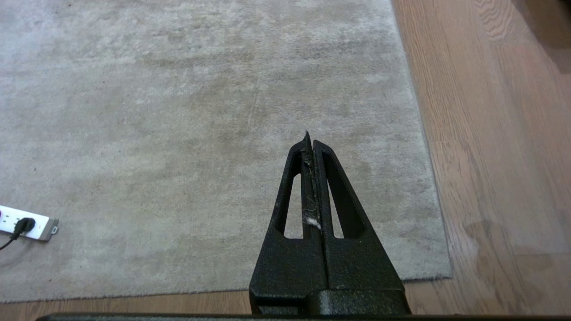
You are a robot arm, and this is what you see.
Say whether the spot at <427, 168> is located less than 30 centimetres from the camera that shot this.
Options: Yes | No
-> No
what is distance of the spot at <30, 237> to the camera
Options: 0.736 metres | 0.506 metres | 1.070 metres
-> 0.736 metres
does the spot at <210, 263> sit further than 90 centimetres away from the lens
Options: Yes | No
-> No
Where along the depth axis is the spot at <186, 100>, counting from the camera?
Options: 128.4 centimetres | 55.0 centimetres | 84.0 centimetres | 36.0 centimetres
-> 84.0 centimetres
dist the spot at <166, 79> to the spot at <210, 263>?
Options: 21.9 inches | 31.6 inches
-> 21.9 inches
